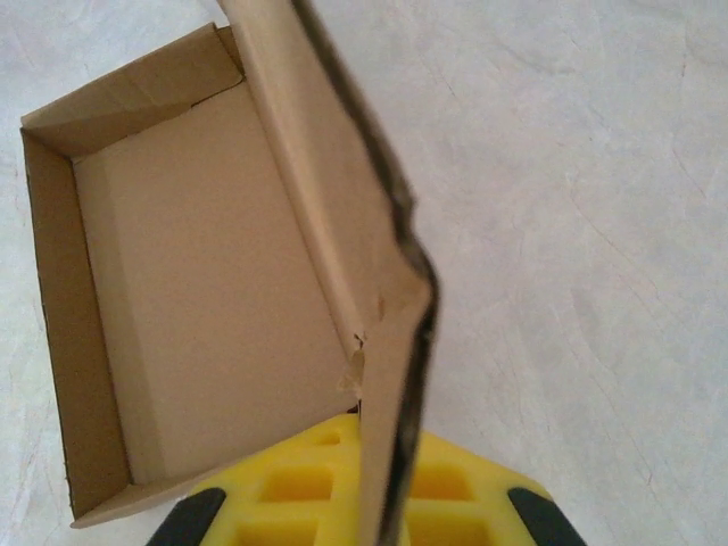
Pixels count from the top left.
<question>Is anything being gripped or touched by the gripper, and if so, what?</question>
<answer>It seems to be at the cardboard box's side or flap.</answer>
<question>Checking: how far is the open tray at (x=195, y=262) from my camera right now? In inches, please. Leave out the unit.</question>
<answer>12.3</answer>
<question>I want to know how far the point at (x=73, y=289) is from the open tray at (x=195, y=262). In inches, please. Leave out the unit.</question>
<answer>3.3</answer>
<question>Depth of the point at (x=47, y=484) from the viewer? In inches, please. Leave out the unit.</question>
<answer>11.7</answer>
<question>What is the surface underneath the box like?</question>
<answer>The box is resting on a pale, greyish surface with faint marbled or crease-like lines.</answer>
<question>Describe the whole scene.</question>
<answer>An open, empty brown cardboard box sits on a pale, marbled surface, with one side or flap rising close to the camera. Yellow gripper parts with dark pieces at the sides come in from the bottom edge. The right side of the view is mostly bare surface.</answer>
